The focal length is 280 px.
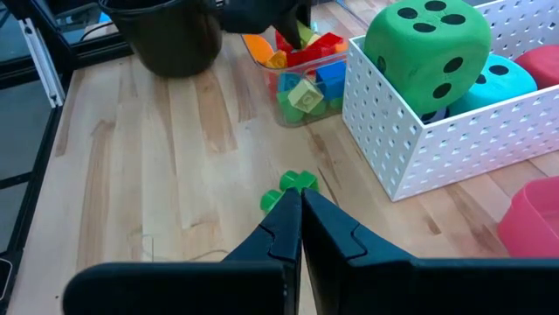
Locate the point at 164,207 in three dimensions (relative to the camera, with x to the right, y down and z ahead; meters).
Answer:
(-0.139, 0.063, 0.346)

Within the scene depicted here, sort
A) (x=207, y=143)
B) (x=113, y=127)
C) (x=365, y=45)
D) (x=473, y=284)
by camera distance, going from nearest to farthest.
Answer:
(x=473, y=284), (x=365, y=45), (x=207, y=143), (x=113, y=127)

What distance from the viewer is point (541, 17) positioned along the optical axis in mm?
351

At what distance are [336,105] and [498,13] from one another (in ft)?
0.70

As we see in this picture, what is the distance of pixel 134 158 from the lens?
401mm

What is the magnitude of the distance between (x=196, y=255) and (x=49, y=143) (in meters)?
0.33

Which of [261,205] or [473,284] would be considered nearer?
[473,284]

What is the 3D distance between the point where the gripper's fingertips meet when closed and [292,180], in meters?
0.20

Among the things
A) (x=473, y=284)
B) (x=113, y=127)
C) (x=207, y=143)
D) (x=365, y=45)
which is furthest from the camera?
(x=113, y=127)

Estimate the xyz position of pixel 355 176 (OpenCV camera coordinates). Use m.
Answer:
(0.093, 0.025, 0.343)

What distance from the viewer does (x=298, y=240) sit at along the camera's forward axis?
68mm

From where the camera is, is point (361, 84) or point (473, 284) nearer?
point (473, 284)

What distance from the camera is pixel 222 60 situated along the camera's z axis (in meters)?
0.52

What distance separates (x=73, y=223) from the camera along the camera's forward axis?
34.6 cm

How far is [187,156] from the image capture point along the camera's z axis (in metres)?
0.39

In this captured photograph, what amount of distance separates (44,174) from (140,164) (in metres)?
0.14

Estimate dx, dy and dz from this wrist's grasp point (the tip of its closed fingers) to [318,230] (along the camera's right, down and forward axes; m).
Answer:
(0.000, 0.001, -0.033)

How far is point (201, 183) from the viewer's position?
1.188ft

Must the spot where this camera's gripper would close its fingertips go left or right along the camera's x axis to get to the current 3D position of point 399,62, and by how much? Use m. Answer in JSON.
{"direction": "right", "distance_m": 0.091}

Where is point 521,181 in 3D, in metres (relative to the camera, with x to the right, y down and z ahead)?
(0.272, 0.029, 0.314)

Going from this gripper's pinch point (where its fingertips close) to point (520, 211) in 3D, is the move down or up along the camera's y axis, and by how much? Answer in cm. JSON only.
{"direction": "down", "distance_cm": 3.0}

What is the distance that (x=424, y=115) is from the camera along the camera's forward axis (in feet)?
0.92

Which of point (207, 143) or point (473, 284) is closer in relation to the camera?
point (473, 284)

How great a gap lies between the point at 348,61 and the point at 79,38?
1.999ft

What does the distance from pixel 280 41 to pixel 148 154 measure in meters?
0.25

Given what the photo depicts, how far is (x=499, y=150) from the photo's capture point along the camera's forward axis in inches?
11.23
